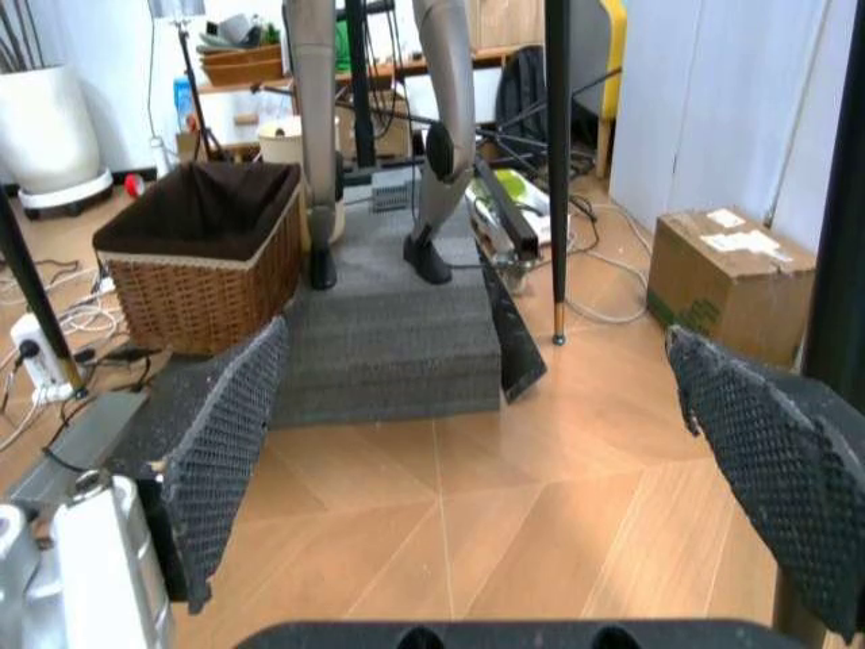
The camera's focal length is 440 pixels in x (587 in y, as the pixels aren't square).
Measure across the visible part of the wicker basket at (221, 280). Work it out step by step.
Physical size ≈ 43.6 cm
Edges: (125, 312), (301, 254)
Size in the image = sqrt((301 - 125)^2 + (312 - 254)^2) = 185 px
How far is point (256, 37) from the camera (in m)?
2.084
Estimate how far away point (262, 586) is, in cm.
72.6
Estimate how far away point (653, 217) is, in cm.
157.8
